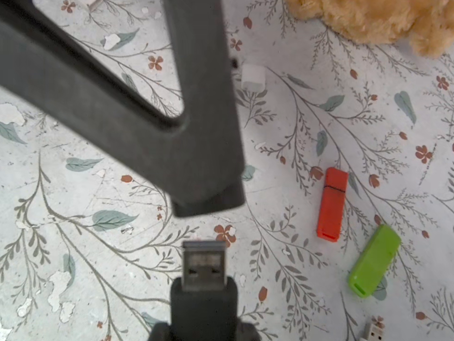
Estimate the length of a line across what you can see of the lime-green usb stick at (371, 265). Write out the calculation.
True span ~ 5.9 cm
Opposite edges: (355, 293), (393, 230)
Span in pixels = sqrt((393 - 355)**2 + (293 - 230)**2) = 74 px
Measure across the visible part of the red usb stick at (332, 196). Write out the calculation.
True span ~ 5.6 cm
Opposite edges: (327, 239), (337, 168)
Span in pixels = sqrt((337 - 327)**2 + (239 - 168)**2) = 72 px
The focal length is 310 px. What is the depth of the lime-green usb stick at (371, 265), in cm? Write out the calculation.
Distance from the camera = focal length * true span / span in pixels = 310 * 5.9 / 74 = 24.7 cm
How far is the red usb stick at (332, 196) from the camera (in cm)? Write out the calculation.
Distance from the camera = focal length * true span / span in pixels = 310 * 5.6 / 72 = 24.1 cm
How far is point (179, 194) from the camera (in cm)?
6.2
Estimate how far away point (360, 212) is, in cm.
26.2
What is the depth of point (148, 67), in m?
0.264
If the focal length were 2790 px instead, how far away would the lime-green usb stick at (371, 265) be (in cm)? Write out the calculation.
Distance from the camera = focal length * true span / span in pixels = 2790 * 5.9 / 74 = 222.4 cm
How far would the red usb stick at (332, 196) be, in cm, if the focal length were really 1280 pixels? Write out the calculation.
Distance from the camera = focal length * true span / span in pixels = 1280 * 5.6 / 72 = 99.6 cm
